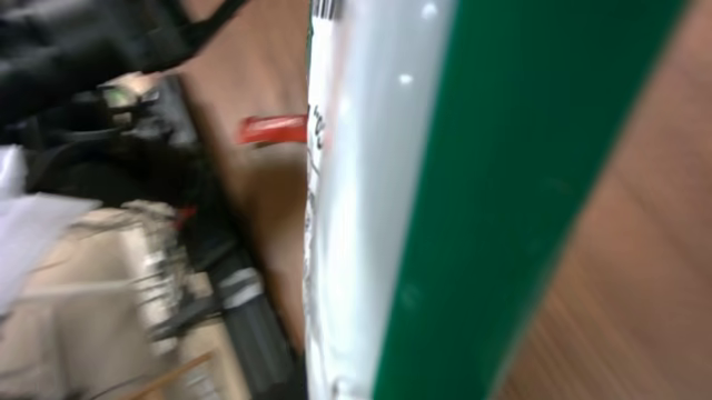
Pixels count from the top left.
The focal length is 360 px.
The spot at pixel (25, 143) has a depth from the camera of 227 mm.
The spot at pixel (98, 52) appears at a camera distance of 203 mm.
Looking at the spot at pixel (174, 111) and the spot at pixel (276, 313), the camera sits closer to the spot at pixel (276, 313).
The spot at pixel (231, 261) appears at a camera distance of 342 mm.
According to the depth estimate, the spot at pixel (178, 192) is 338 mm from the camera.
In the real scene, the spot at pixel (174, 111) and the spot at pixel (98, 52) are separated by 205 mm, point to point.
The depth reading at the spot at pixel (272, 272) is 342 mm.
